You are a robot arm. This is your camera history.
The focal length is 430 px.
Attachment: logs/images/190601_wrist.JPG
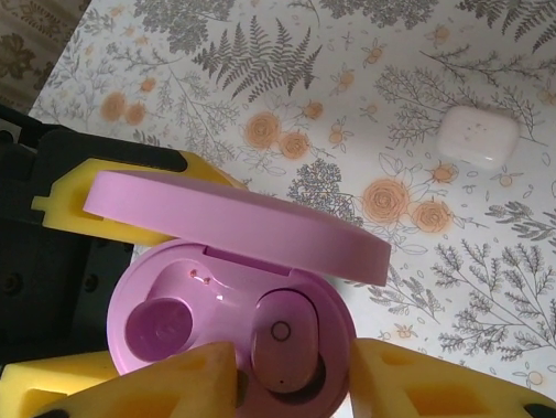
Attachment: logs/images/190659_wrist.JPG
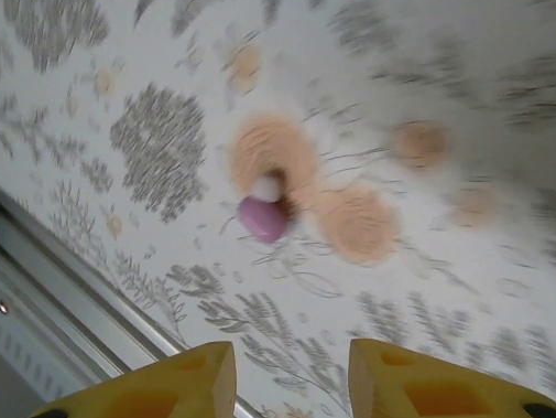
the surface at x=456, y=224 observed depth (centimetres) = 14
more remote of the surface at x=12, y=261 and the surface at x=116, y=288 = surface at x=12, y=261
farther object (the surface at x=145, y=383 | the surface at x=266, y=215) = surface at x=266, y=215
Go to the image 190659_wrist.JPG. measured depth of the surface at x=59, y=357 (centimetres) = 28
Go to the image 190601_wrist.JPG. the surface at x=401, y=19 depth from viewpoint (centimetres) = 41
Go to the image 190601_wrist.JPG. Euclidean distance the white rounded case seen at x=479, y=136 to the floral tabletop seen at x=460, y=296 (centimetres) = 13
